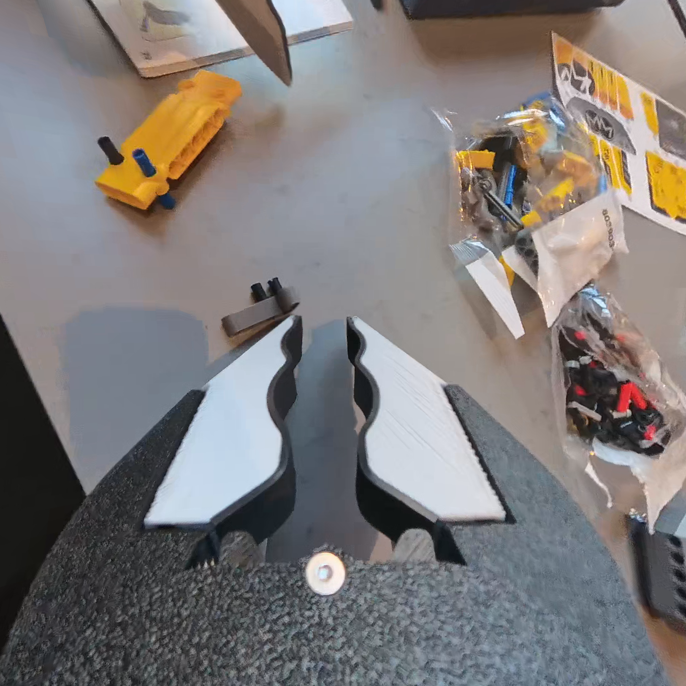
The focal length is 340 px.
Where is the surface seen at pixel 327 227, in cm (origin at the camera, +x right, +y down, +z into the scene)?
(-0.8, -5.7, 17.1)

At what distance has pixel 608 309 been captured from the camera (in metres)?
0.206

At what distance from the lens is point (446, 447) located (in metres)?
0.078

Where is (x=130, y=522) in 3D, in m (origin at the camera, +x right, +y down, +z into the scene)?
(-0.039, 0.033, 0.059)

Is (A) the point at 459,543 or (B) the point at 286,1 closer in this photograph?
(A) the point at 459,543

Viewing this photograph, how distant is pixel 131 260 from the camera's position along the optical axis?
13.5cm

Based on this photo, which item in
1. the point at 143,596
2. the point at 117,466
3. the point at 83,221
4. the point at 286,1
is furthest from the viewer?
the point at 286,1

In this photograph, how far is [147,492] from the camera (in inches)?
2.53

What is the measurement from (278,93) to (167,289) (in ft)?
0.386

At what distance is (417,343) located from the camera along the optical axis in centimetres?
17.7

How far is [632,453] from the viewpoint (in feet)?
0.658

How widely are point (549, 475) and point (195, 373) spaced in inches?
4.80

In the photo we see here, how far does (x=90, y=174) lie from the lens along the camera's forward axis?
0.136 meters

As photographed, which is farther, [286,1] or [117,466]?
[286,1]

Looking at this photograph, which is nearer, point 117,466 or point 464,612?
point 464,612

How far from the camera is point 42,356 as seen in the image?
117mm

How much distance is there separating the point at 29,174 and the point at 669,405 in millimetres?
335

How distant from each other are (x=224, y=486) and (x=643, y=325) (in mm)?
297

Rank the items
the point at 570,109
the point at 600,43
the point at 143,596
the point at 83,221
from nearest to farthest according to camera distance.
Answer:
1. the point at 143,596
2. the point at 83,221
3. the point at 570,109
4. the point at 600,43

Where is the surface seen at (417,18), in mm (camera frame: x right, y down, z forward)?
(46, -202, 224)

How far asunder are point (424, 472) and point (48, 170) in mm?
173

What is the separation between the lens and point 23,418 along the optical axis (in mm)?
186
